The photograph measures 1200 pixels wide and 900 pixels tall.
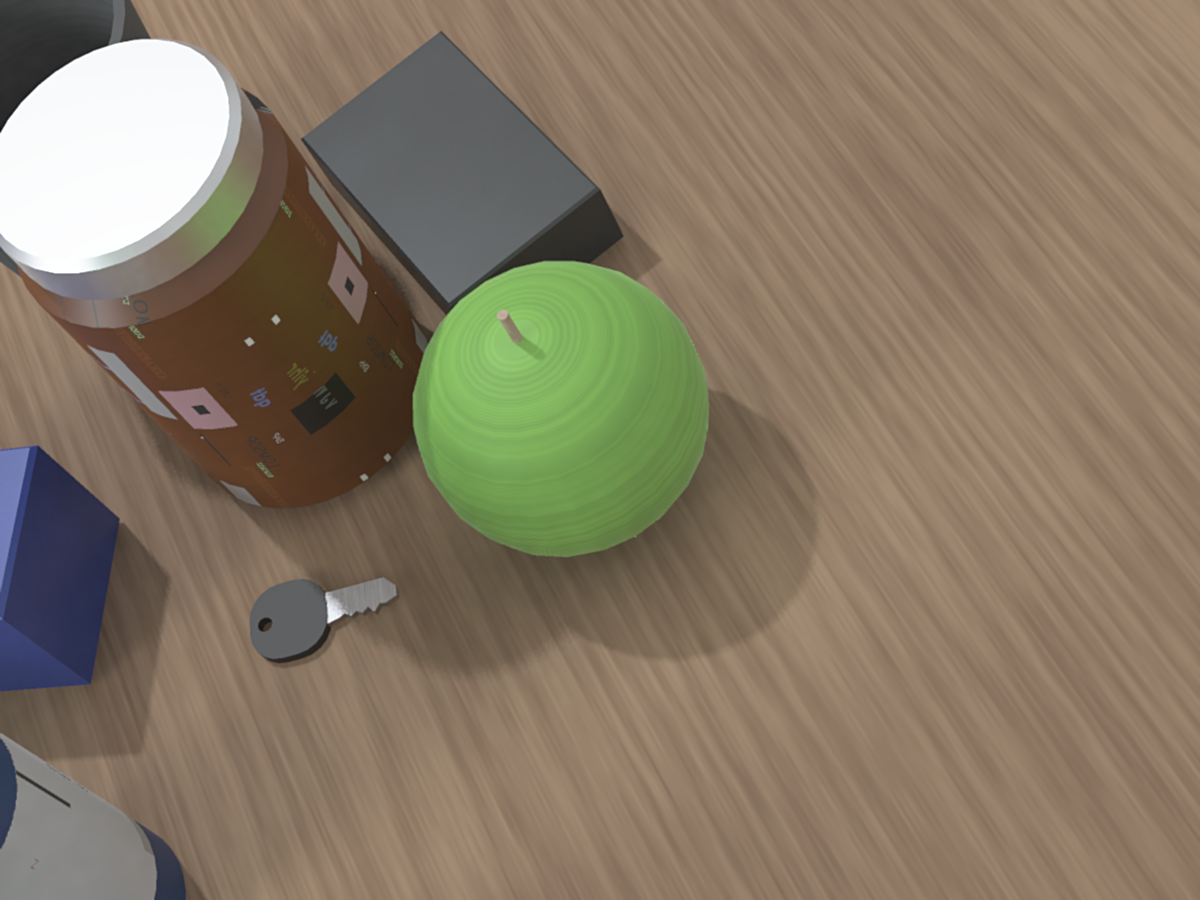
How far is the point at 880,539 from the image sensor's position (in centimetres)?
46.3

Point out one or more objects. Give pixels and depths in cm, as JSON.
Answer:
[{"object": "box", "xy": [458, 176], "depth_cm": 52.2}]

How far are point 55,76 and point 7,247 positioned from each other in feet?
0.149

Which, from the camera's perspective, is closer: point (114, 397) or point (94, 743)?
point (94, 743)

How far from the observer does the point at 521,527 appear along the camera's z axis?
1.467ft

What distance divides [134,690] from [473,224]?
0.147 metres

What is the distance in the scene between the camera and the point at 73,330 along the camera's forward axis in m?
0.444

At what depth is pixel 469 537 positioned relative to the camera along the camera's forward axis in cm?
49.6

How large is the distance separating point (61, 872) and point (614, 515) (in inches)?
5.58

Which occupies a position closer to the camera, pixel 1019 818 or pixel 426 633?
pixel 1019 818

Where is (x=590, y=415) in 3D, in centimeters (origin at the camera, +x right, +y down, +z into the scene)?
(-0.2, -0.8, 43.3)

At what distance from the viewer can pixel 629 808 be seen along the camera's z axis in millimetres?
449

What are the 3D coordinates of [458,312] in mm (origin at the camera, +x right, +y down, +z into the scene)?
(-33, -32, 456)

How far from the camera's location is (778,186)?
1.704 feet

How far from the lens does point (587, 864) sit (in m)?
0.445

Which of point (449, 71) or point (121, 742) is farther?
point (449, 71)

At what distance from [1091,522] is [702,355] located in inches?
4.25

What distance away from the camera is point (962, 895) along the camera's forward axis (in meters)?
0.418
